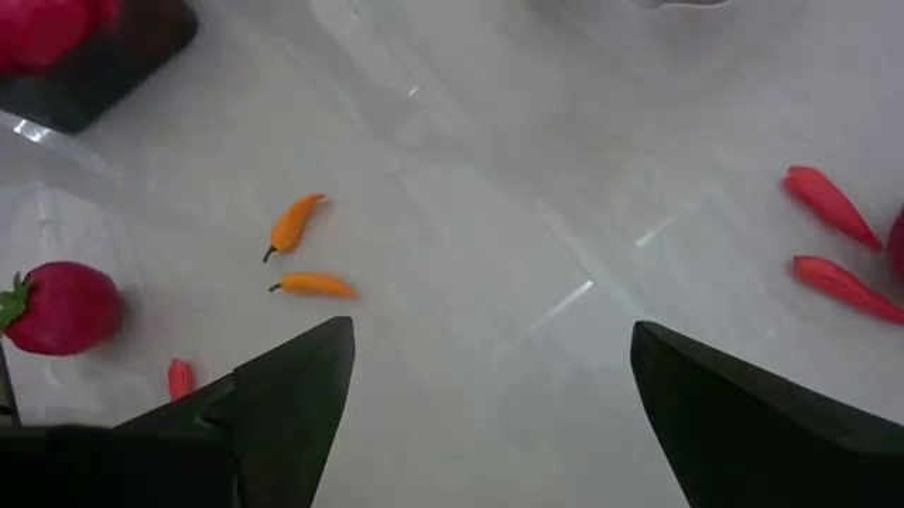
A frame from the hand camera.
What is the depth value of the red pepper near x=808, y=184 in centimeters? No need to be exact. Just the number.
25

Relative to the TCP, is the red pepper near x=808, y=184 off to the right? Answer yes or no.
yes

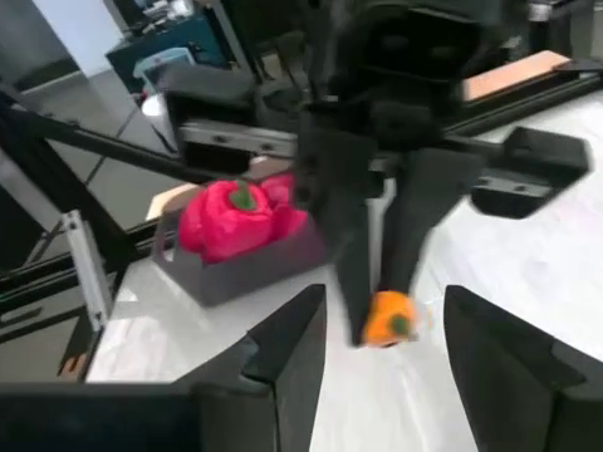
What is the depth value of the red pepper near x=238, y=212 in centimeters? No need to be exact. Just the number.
40

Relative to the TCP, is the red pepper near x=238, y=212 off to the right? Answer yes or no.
no

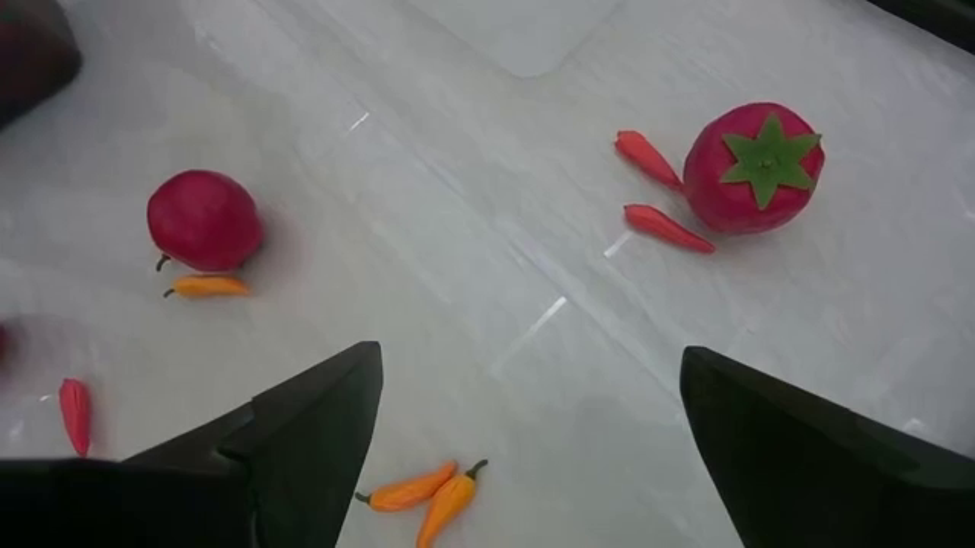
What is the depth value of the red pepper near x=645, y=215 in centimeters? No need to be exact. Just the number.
30

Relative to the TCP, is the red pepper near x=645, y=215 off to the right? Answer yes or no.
yes

